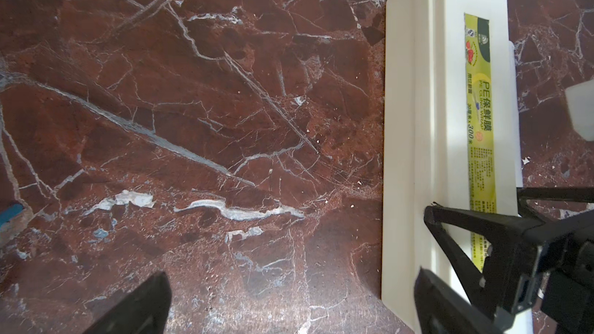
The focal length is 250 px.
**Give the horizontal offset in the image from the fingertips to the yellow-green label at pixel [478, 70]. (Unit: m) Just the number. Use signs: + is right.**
+0.168

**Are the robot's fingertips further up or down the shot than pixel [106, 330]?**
up

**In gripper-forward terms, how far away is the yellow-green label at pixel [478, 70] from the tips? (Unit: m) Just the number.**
0.162

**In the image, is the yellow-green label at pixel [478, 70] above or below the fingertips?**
above

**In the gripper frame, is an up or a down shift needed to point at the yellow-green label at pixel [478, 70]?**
up

